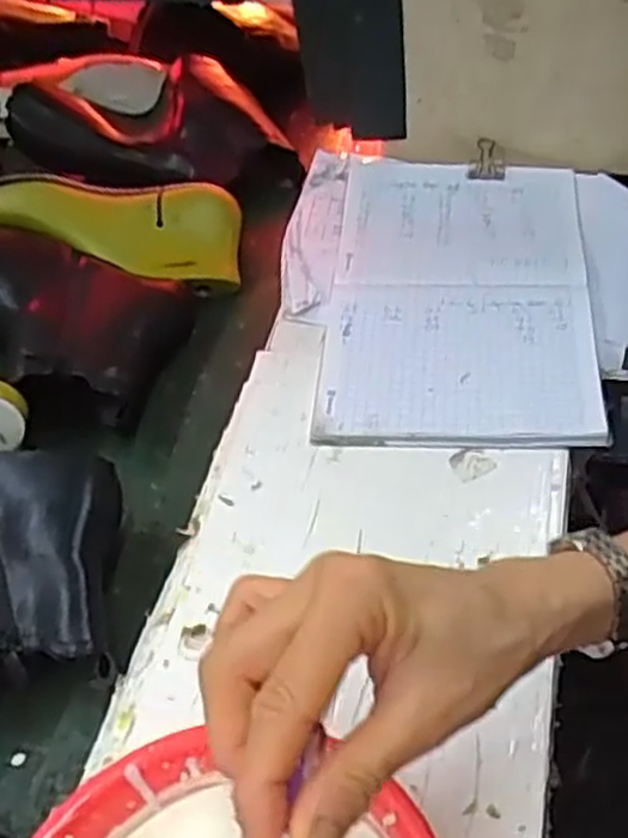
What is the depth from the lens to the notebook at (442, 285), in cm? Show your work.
Edge pixels: (311, 424), (608, 424)
Actual size parallel to the image plane ≈ 23.8 cm
Size in the image = 608 - 311 = 297 px
Focal length ≈ 870 px
Depth = focal length × actual size / size in the image = 870 × 23.8 / 297 = 69.7 cm
